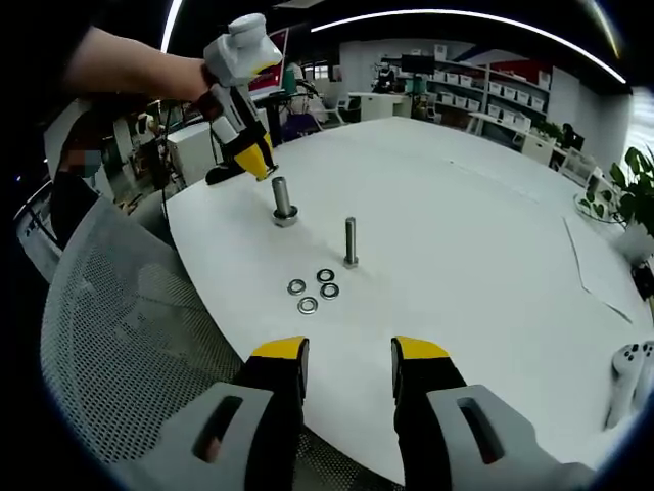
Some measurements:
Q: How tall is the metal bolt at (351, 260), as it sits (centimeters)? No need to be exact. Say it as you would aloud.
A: six centimetres
